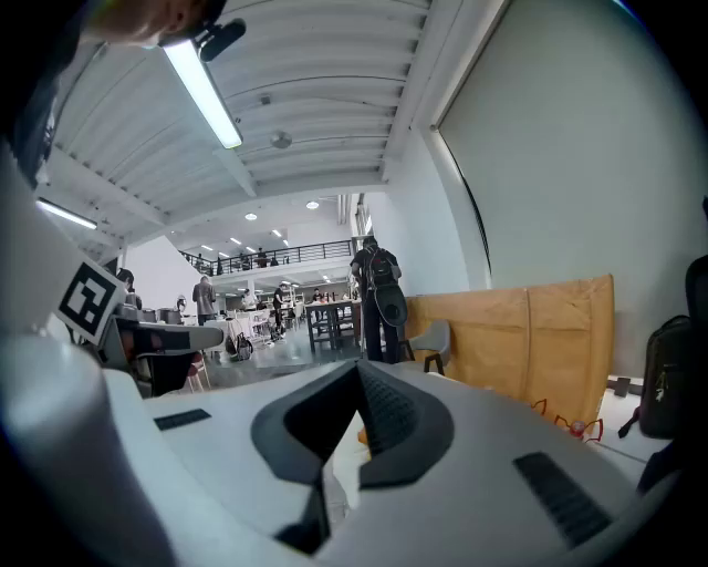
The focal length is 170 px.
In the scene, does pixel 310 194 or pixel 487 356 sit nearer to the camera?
pixel 487 356

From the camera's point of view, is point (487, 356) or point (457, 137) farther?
point (457, 137)

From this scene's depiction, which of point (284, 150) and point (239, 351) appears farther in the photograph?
point (239, 351)

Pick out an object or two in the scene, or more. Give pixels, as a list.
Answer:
- white seat [344, 471]

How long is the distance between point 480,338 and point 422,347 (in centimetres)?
58.4

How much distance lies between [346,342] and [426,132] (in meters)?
3.076

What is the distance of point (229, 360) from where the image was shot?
2219 mm

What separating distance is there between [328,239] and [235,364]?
168.87 inches

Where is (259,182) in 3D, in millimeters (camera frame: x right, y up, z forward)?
(-1367, 1389, 1997)

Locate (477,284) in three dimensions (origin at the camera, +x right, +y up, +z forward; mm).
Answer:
(887, -35, 1051)

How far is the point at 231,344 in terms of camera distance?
224.2 cm

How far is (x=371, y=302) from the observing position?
1.876 meters

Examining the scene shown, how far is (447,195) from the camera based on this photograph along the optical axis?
3.657 feet

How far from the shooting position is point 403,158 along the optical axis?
163.3 cm

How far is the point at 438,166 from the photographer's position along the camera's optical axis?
1.144 m

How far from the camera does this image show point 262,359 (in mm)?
2316

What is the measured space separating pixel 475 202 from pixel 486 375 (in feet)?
4.184

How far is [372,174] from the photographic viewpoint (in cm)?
221.7
